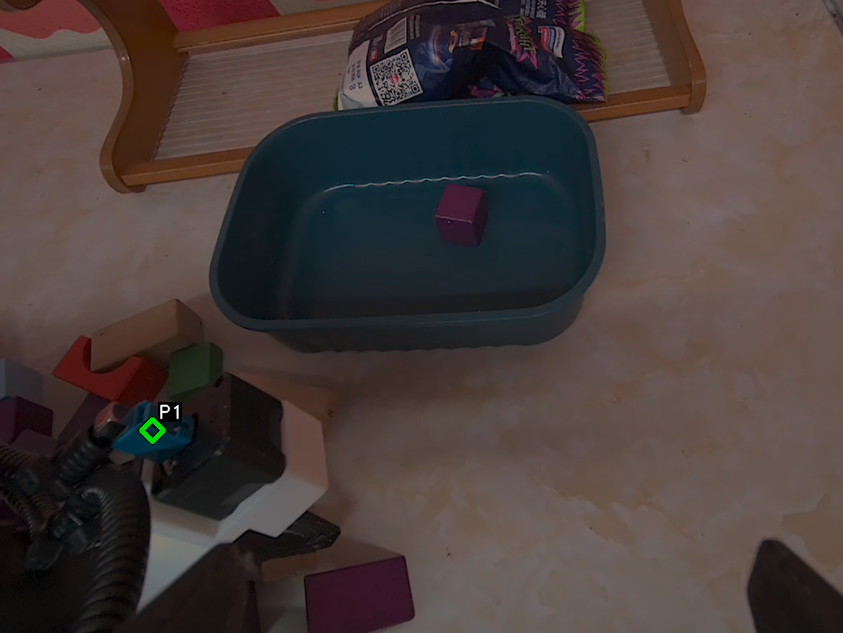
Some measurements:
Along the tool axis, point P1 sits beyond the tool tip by 7.8 centimeters.
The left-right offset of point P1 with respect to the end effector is 12.1 centimeters to the left.
